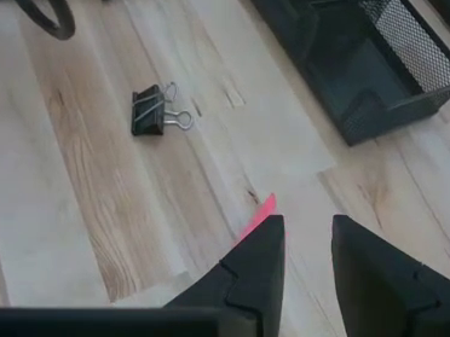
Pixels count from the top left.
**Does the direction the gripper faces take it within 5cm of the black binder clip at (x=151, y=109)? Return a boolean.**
False

